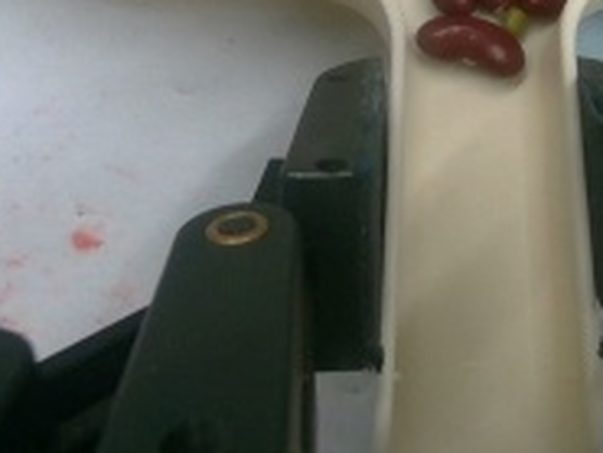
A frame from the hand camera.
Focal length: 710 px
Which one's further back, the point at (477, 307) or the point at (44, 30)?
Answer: the point at (44, 30)
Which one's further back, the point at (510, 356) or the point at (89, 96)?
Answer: the point at (89, 96)
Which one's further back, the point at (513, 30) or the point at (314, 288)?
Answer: the point at (513, 30)
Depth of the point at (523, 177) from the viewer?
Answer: 9.7 centimeters
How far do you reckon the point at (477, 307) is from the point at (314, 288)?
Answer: 3.0 centimeters
